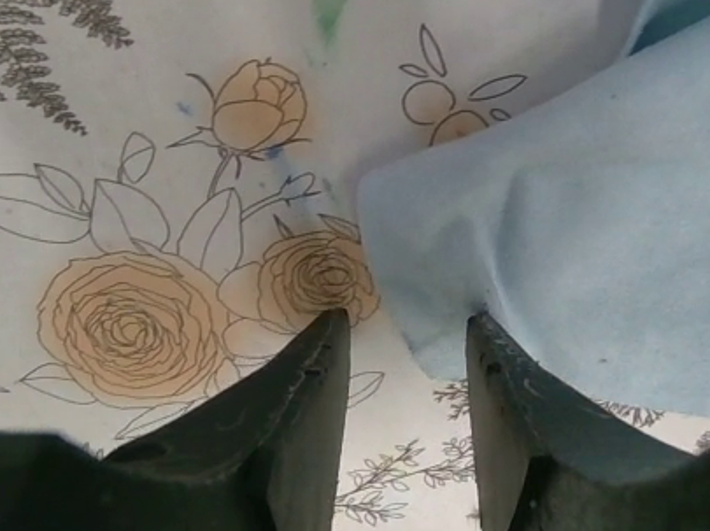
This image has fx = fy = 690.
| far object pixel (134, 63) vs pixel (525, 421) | pixel (134, 63) |
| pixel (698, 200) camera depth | 13.3 cm |
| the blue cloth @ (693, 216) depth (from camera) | 13.4 cm |
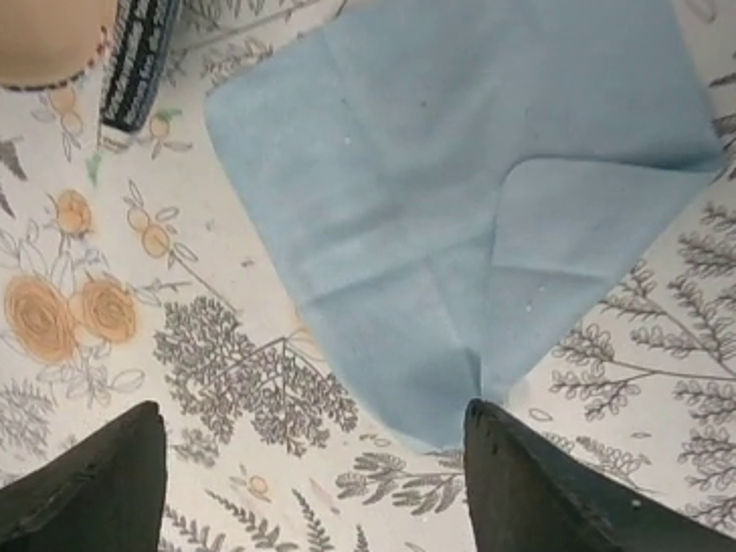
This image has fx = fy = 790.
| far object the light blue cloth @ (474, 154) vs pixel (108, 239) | pixel (108, 239) |
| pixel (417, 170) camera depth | 23.5 cm |
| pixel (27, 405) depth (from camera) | 34.8 cm |
